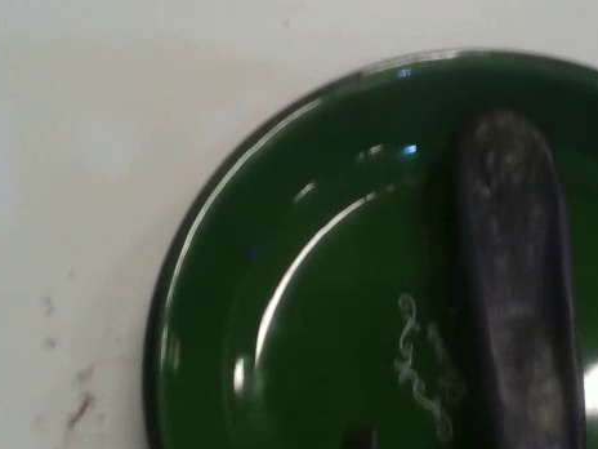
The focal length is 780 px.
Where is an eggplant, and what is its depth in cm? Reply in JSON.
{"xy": [513, 230], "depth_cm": 27.0}
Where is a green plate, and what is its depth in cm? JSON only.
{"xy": [311, 265], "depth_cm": 28.2}
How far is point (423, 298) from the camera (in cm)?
28.2
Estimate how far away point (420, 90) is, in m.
0.284
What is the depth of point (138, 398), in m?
0.268
